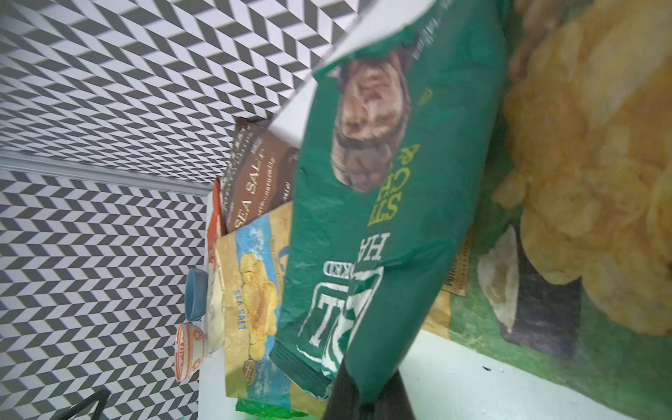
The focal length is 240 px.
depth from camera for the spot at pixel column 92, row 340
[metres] Approximately 0.536m
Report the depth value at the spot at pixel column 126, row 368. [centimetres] Approximately 56.6cm
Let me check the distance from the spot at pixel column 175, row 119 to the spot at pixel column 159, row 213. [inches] Approximately 14.9in
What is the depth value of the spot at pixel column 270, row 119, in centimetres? Approximately 38.6cm
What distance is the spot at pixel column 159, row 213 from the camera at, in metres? Approximately 0.656m
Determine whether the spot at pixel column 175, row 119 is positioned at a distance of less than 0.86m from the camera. Yes
